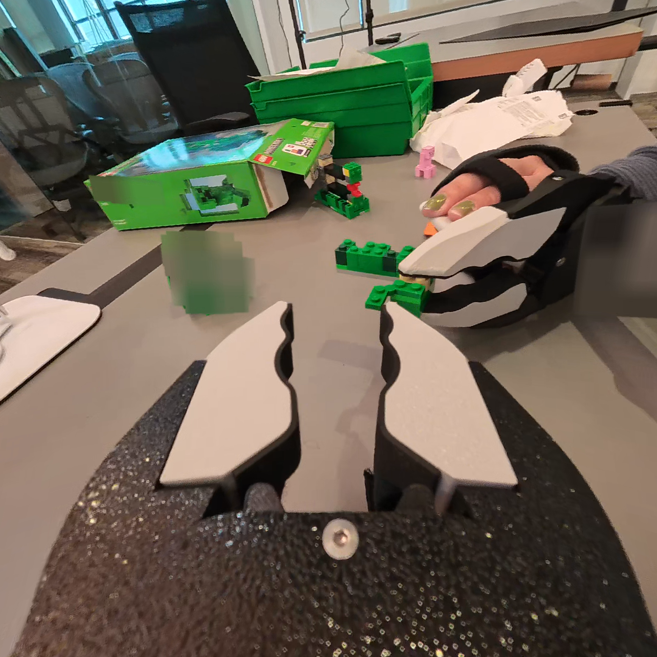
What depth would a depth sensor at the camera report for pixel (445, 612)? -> approx. 4 centimetres
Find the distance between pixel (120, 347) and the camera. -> approx. 29 centimetres
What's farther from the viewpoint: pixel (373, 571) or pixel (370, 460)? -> pixel (370, 460)
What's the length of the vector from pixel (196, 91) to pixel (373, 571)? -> approx. 147 centimetres
